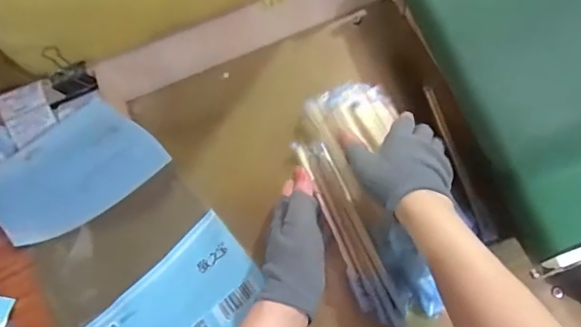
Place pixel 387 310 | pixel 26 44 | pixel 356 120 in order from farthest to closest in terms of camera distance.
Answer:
pixel 26 44 → pixel 356 120 → pixel 387 310

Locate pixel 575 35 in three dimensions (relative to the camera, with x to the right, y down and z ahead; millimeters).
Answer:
(295, -132, 448)

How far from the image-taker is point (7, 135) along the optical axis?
22.71 inches

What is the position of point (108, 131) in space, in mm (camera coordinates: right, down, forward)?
(-195, -33, 560)

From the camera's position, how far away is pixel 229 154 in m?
0.606

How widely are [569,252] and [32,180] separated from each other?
1.817 feet

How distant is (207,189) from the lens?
592mm

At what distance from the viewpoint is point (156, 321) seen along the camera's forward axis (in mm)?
516

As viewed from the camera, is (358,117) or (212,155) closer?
(358,117)

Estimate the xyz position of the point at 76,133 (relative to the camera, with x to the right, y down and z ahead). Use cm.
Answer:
(-22.5, -3.0, 55.3)

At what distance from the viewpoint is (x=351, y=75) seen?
624 mm

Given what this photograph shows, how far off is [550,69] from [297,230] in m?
0.303

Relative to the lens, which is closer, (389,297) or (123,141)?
(389,297)

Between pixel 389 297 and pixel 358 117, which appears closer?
pixel 389 297

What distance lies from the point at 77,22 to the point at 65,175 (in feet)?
0.538

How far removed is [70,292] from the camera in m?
0.544

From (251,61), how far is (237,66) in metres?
0.020

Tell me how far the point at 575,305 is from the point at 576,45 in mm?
272

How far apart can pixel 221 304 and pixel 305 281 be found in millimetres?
142

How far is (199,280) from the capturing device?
0.527 m

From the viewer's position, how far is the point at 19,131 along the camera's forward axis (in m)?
0.579

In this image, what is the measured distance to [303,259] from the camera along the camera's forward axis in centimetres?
39.8

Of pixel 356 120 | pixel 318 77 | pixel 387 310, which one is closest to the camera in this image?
pixel 387 310
